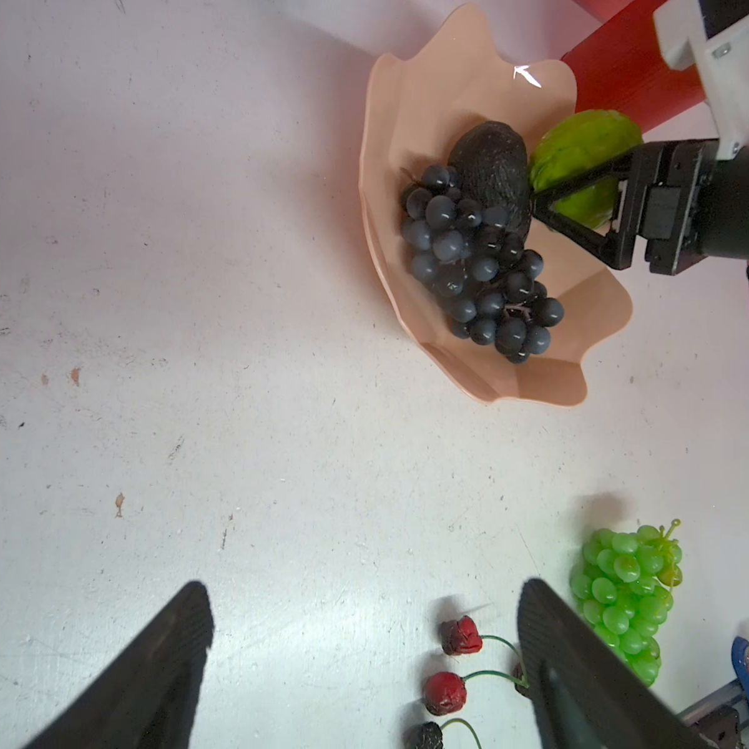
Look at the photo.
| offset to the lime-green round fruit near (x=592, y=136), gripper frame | 155 mm right, 92 mm up and 249 mm forward |
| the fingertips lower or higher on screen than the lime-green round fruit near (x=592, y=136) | lower |
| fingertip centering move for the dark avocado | 89 mm right and 79 mm up |
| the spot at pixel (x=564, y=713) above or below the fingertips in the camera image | below |
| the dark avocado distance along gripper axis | 255 mm |
